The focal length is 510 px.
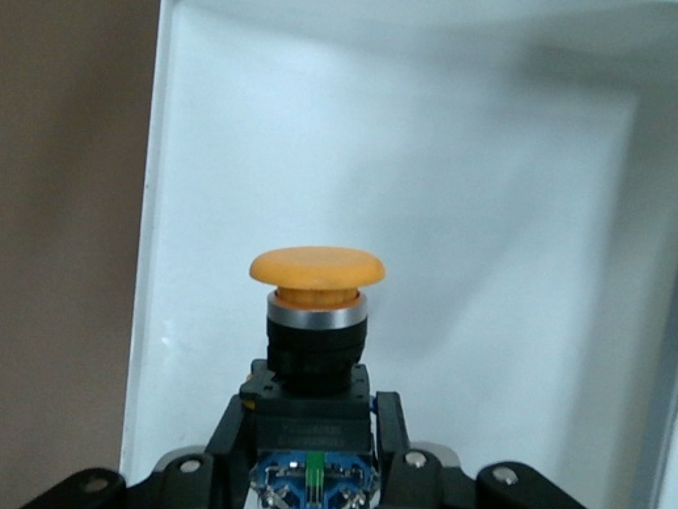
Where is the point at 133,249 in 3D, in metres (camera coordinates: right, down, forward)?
(-0.179, -0.004, 0.443)

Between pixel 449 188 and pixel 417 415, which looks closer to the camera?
pixel 449 188

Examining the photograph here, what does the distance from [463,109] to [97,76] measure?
334 millimetres

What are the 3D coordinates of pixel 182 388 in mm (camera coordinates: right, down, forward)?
(-73, 63, 241)

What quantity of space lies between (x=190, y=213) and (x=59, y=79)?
283 mm

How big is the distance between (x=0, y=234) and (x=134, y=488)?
1.369ft

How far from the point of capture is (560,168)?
221 mm

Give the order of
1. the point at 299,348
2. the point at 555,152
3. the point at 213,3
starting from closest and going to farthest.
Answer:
the point at 299,348, the point at 213,3, the point at 555,152

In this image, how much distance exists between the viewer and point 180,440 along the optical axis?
0.798ft

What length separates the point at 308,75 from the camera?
213 millimetres

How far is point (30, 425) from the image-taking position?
472 mm

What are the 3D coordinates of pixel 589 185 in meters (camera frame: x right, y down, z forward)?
(0.112, -0.031, 0.223)

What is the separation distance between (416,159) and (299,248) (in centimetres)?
8.4

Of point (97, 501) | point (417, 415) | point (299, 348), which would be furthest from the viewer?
point (417, 415)

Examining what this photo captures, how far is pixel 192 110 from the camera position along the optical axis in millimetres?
215

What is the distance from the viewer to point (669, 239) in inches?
8.09

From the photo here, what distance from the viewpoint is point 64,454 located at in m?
0.484

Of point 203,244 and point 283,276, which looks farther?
point 203,244

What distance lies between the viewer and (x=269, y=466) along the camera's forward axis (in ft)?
0.473

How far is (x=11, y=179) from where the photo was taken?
435 mm

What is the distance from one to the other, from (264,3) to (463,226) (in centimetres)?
12.4

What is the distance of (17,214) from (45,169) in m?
0.048

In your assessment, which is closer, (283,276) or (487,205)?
(283,276)
